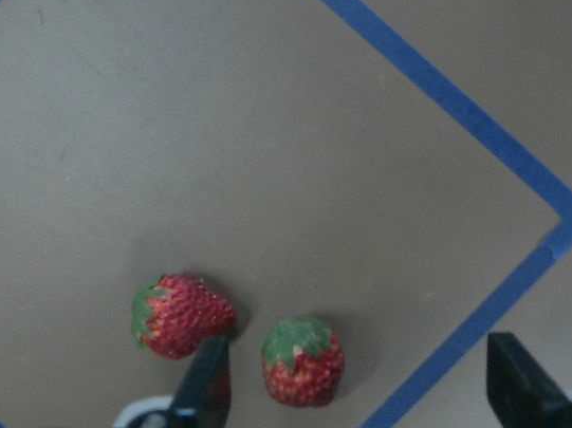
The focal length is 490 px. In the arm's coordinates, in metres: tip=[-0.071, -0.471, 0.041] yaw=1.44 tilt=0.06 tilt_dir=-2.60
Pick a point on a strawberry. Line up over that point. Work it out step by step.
Strawberry: pixel (177, 312)
Spot straight below the gripper: (353, 309)
Offset right in the picture ≈ -0.065 m
Offset up in the picture ≈ 0.008 m
Picture right, in the arm's axes = (cos(yaw), sin(yaw)) = (cos(1.44), sin(1.44)) = (0.130, 0.991)
Picture up, in the arm's axes = (-sin(yaw), cos(yaw)) = (-0.991, 0.130)
Move = offset right × picture right + offset up × picture up = -0.065 × (0.130, 0.991) + 0.008 × (-0.991, 0.130) = (-0.016, -0.063) m
Goal = tip + move = (-0.071, -0.471) + (-0.016, -0.063) = (-0.087, -0.534) m
Distance to move = √((-0.016)² + (-0.063)²) = 0.065 m
Lined up before the move (within 0.02 m)? 0.065 ≥ 0.02, so no
